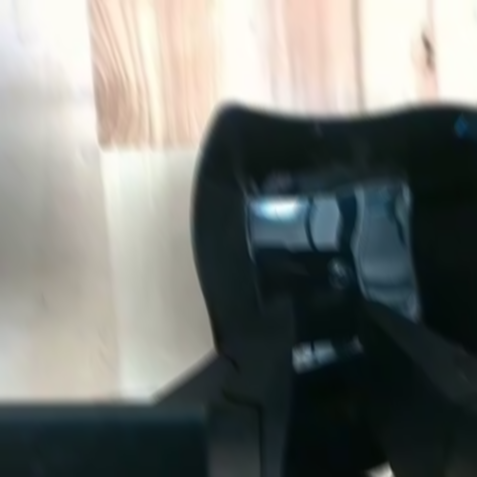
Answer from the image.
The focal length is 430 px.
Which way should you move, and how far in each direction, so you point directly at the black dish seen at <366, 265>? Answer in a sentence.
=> Translate 1.2cm right and 0.5cm up.
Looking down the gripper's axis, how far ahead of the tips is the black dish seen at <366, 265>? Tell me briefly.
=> Approximately 2.0cm.
